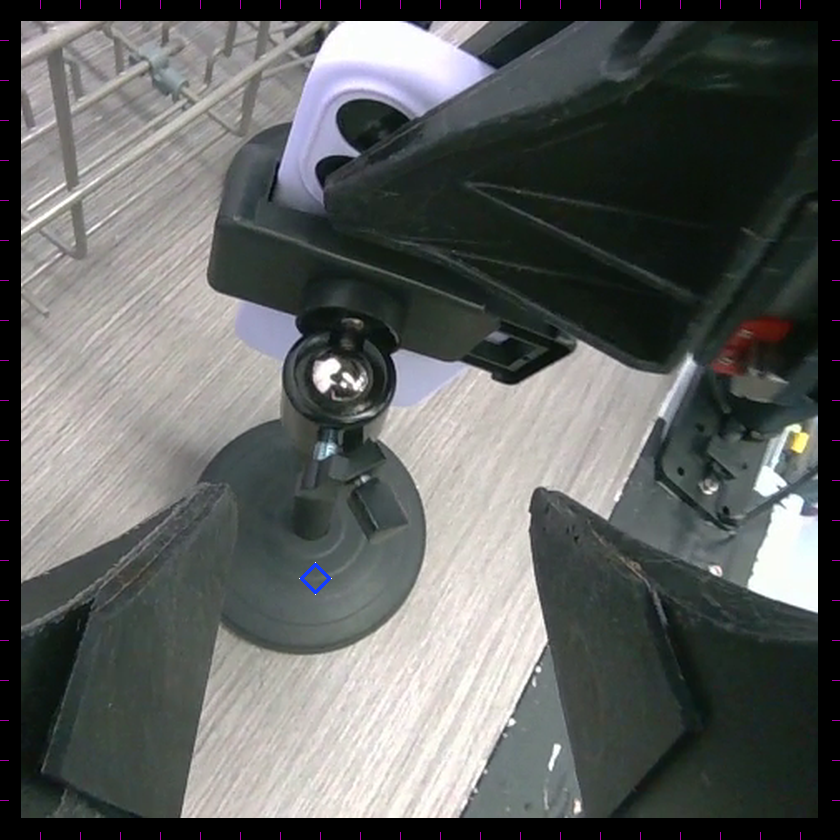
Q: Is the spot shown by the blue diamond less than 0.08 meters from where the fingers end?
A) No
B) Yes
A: A
